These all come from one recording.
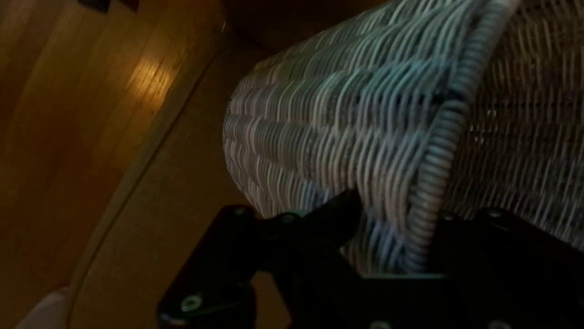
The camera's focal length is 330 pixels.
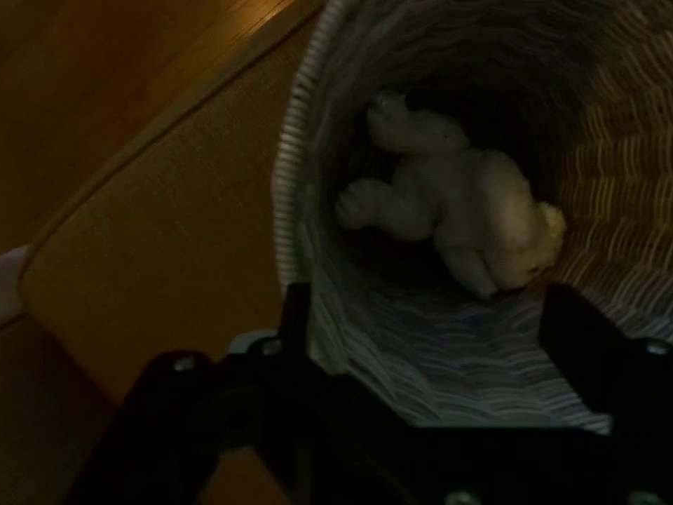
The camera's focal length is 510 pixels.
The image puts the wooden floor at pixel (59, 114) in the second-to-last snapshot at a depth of 34.0 inches.
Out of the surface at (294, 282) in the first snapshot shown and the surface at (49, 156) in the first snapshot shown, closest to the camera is the surface at (294, 282) in the first snapshot shown.
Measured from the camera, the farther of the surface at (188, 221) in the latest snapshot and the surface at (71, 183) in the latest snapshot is the surface at (71, 183) in the latest snapshot.
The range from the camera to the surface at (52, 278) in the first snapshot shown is 37.3 inches.
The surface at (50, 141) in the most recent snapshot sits 39.4 inches from the camera.
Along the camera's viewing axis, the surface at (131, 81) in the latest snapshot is 37.4 inches out.
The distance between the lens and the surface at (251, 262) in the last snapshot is 20.0 inches.
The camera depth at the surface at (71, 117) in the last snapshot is 38.7 inches.
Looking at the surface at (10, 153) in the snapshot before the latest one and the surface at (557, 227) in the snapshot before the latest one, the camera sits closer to the surface at (557, 227) in the snapshot before the latest one.
